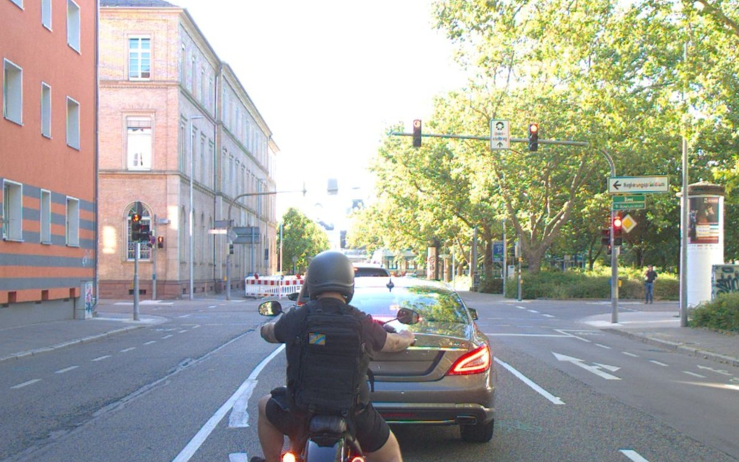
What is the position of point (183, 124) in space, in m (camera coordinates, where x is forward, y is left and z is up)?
(50.34, 9.50, 5.18)

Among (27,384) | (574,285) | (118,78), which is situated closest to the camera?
(27,384)

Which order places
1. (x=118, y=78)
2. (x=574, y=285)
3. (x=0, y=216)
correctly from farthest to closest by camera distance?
(x=574, y=285) → (x=118, y=78) → (x=0, y=216)

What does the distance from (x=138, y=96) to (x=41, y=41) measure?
2267cm

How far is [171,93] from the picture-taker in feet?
159

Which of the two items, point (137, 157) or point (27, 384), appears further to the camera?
point (137, 157)

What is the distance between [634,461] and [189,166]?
45.2m

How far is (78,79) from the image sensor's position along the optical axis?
1165 inches

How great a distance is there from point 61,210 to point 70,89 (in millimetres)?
3502

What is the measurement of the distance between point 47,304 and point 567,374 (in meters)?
16.9

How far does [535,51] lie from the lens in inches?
937

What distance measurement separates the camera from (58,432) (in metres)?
9.56

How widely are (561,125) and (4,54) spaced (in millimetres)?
33234

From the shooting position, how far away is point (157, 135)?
4844cm

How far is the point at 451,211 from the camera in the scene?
249 ft

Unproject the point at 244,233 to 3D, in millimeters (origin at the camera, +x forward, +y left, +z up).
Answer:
(64730, 8248, -135)

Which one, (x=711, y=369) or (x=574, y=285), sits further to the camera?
(x=574, y=285)

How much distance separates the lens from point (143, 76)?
190ft

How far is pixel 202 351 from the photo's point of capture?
62.4 ft

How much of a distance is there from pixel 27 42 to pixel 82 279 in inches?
299

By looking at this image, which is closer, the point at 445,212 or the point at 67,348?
the point at 67,348

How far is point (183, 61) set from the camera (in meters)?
50.0

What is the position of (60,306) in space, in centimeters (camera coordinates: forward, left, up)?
(2819, 886, -206)
